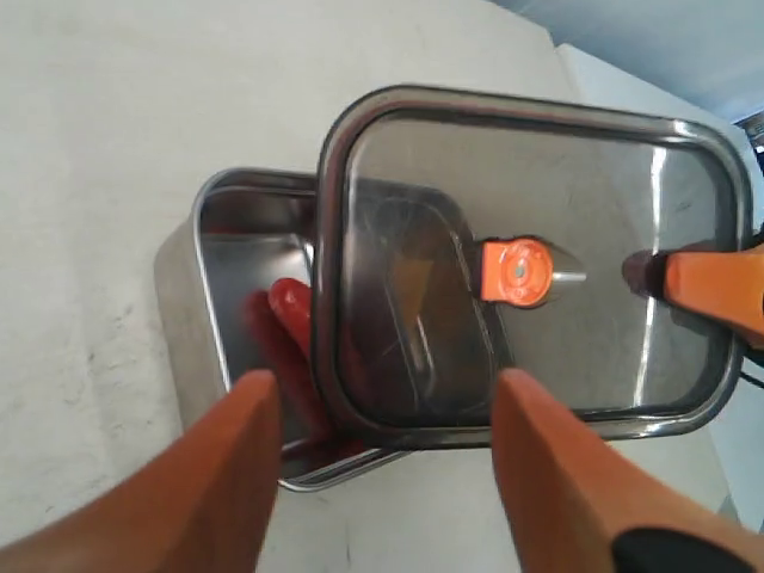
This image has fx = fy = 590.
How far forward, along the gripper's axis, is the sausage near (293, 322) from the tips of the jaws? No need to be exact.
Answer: ~0.19 metres
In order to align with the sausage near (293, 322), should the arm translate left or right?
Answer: left
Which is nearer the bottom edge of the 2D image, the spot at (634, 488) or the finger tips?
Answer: the spot at (634, 488)
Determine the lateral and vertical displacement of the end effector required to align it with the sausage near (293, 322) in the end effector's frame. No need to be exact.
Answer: left by 0.05 metres, down by 0.07 metres
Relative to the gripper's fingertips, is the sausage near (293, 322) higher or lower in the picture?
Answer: higher
